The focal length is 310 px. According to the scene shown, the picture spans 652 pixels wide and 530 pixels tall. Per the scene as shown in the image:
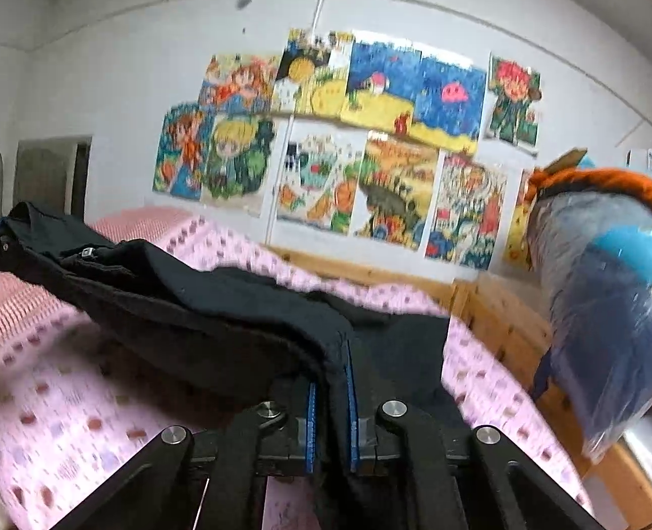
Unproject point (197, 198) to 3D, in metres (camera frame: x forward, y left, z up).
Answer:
(1.103, 0.493, 0.256)

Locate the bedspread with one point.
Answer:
(46,382)

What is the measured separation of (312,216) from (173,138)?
65.7 centimetres

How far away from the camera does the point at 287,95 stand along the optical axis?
0.97 meters

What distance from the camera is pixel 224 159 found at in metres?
1.06

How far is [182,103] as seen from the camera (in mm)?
1024

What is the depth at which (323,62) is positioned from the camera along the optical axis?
3.072 ft

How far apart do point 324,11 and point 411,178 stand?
74.2 cm

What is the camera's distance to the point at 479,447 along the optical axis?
0.06m

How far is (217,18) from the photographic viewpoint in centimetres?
92.9

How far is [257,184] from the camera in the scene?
3.503ft

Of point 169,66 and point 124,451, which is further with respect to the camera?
point 169,66

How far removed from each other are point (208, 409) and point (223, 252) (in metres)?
0.52

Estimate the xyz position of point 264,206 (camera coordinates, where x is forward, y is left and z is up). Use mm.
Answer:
(1082, 219, 208)

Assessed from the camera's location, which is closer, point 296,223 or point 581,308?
point 581,308

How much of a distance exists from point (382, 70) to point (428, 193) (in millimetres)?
473

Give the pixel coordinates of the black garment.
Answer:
(202, 316)

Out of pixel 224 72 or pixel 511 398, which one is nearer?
pixel 511 398

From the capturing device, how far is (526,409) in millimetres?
356
